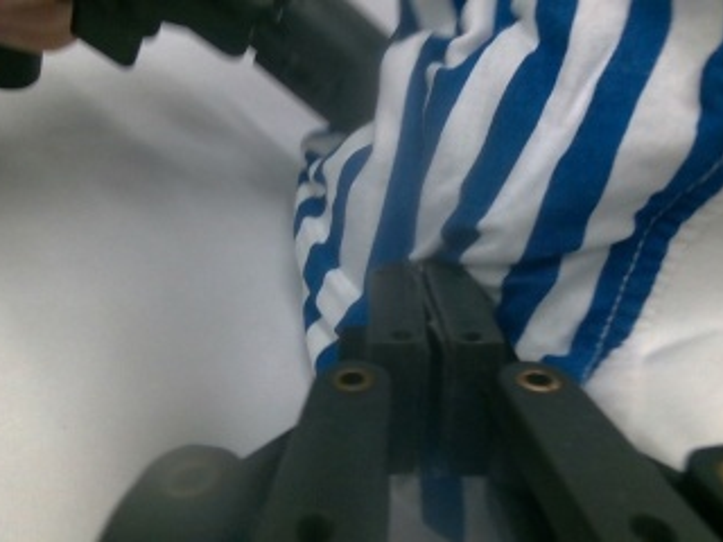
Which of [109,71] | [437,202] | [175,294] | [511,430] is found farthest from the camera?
[109,71]

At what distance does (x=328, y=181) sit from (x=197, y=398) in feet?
0.223

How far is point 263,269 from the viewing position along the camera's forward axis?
14.8cm

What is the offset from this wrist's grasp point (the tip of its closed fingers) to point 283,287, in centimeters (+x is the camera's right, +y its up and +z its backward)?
(-3.4, 0.1, -3.0)

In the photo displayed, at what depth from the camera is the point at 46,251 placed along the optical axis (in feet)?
0.515

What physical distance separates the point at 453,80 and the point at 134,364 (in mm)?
107

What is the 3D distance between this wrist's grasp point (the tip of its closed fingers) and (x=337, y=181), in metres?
0.039

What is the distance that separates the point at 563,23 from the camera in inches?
2.87

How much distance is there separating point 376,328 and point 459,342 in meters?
0.013

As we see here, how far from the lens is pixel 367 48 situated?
5.99 inches

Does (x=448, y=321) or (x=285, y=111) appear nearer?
(x=448, y=321)

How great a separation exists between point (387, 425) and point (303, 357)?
68 mm

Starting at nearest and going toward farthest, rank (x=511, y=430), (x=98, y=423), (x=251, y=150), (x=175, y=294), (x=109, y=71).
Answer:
(x=511, y=430)
(x=98, y=423)
(x=175, y=294)
(x=251, y=150)
(x=109, y=71)

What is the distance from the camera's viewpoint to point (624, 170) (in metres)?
0.072

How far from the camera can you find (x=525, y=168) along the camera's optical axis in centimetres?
7.9

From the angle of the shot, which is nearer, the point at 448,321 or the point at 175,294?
the point at 448,321

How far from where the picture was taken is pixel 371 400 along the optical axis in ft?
0.212

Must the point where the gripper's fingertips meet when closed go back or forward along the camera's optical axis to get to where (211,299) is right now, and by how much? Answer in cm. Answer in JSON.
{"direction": "forward", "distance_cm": 3.0}

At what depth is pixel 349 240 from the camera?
11.7cm

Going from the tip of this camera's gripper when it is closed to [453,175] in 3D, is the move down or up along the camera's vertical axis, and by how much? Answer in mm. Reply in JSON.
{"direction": "up", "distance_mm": 24}

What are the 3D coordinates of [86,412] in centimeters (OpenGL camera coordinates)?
(-6.9, -3.6, -12.5)

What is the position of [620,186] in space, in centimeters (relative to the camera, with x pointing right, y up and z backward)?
(4.0, 1.3, -7.4)

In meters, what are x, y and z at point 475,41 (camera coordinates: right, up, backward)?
(0.020, 0.041, -0.086)

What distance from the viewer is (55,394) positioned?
0.129 meters

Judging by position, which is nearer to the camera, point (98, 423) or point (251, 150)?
point (98, 423)

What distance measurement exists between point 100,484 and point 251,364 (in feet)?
0.141
